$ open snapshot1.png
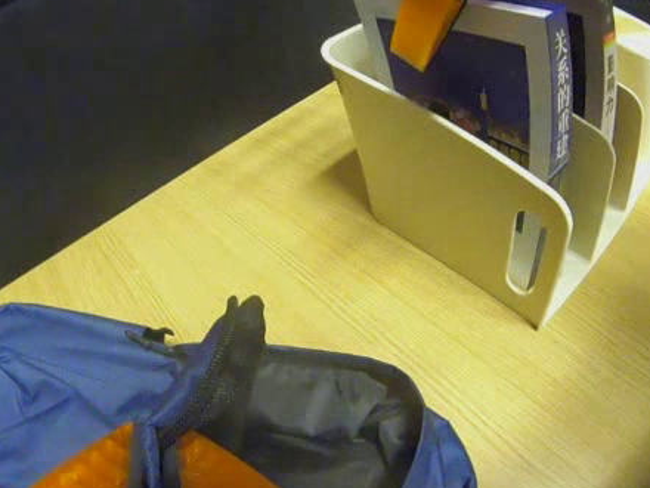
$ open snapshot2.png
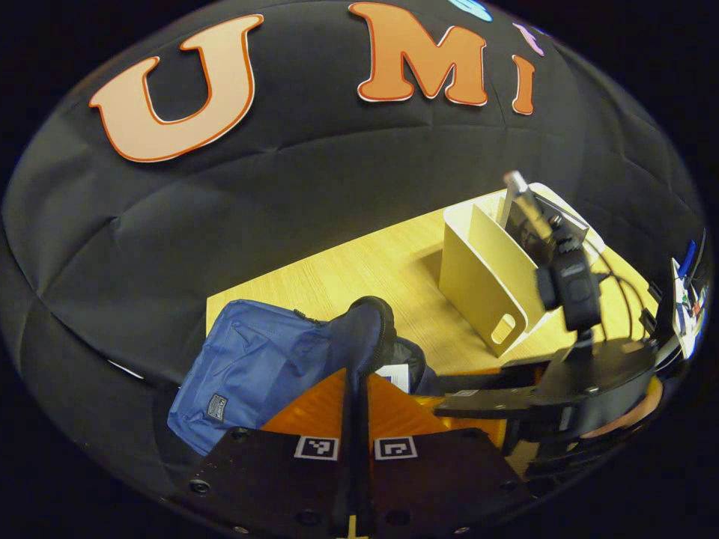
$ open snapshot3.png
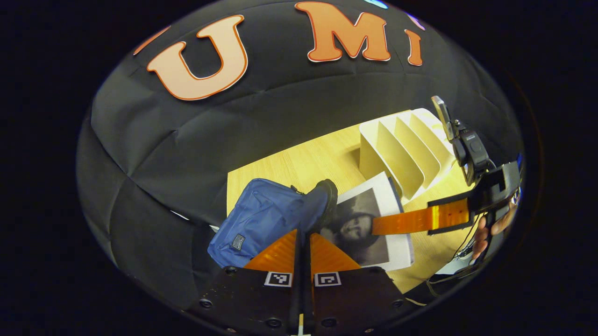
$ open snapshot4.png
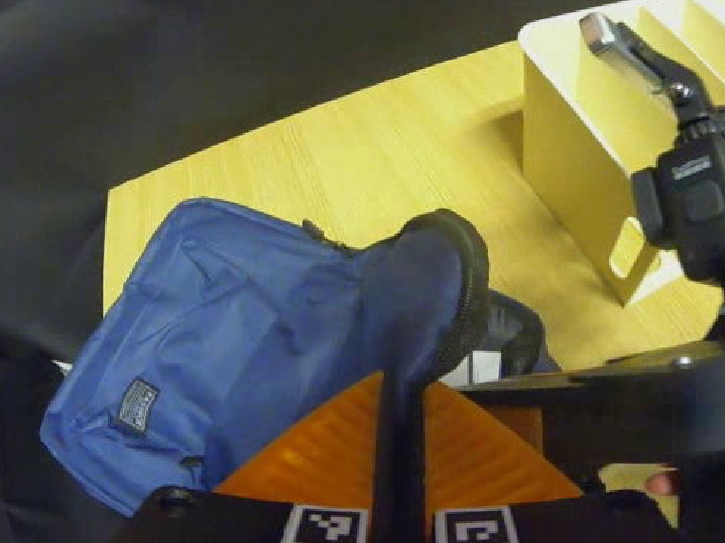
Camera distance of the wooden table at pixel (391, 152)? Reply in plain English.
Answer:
Looks like 22.4 inches.
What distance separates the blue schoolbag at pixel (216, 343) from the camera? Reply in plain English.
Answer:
Its depth is about 14.2 inches.
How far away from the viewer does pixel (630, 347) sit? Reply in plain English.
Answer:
The camera is 14.8 inches from pixel (630, 347).
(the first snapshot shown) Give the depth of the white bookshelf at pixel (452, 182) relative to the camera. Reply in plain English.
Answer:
Somewhere near 13.4 inches.
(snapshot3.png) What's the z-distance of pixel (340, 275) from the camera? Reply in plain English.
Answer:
Around 2.5 inches.
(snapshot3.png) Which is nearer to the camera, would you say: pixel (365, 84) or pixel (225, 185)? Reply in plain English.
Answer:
Should be pixel (365, 84).
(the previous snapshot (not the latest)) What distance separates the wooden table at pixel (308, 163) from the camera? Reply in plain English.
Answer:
Maybe 23.7 inches.
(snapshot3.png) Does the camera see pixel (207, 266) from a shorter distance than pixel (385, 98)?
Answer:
yes
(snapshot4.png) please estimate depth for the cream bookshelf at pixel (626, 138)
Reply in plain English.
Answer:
Maybe 15.8 inches.
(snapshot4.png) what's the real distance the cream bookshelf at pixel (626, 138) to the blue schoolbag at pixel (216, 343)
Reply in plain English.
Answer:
Roughly 17.4 inches in a straight line.
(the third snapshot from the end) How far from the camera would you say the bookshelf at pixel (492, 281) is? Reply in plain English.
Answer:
12.2 inches.
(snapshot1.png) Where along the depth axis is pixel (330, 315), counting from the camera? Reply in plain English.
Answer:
About 16.1 inches.
